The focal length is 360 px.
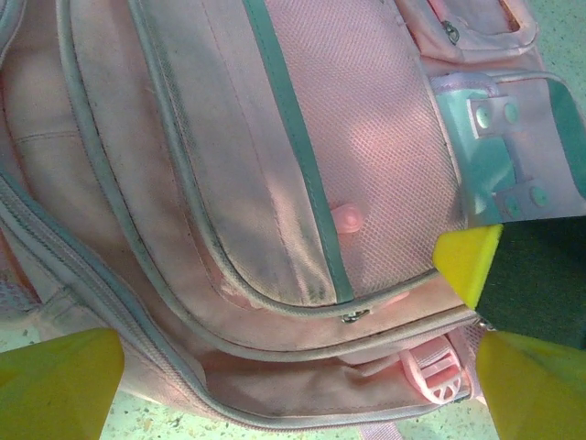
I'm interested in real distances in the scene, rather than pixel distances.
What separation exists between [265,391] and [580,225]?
0.458 ft

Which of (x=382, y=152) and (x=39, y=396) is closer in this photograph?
(x=39, y=396)

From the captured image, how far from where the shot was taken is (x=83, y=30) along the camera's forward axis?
6.00 inches

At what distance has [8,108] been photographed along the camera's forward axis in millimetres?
149

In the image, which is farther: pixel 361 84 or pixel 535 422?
pixel 361 84

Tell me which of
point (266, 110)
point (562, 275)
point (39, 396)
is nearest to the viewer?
point (39, 396)

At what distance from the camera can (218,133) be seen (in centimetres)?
15.0

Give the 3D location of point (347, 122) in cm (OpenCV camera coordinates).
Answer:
(2.8, -5.0, 18.4)

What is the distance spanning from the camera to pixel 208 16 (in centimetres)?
15.8

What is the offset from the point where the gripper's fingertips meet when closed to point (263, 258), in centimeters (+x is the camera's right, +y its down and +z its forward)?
(-1.4, -1.8, 5.6)

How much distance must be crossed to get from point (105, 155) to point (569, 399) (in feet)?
0.54

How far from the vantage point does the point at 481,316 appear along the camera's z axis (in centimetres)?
13.6

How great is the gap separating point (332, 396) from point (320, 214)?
0.296ft

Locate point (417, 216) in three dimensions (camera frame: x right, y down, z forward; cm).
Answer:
(6.5, -0.1, 18.7)

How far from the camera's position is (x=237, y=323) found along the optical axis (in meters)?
0.16

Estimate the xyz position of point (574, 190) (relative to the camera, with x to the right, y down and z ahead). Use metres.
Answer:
(0.213, -0.022, 0.267)

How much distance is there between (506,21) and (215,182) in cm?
27.7

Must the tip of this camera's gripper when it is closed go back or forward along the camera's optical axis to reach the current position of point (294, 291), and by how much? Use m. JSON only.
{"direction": "forward", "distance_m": 0.060}

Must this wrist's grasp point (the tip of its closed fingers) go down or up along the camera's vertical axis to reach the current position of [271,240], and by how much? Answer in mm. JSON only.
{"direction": "up", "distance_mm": 25}

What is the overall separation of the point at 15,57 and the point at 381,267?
7.41 inches

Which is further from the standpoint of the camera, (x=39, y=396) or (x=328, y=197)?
(x=328, y=197)

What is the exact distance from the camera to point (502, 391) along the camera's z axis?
0.270ft

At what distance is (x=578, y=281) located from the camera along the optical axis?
117 mm

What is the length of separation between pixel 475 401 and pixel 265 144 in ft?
0.85

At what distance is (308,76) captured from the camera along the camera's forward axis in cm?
18.3

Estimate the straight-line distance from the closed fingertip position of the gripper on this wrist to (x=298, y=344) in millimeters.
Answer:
78

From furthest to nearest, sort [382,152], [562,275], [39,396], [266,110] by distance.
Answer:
1. [382,152]
2. [266,110]
3. [562,275]
4. [39,396]
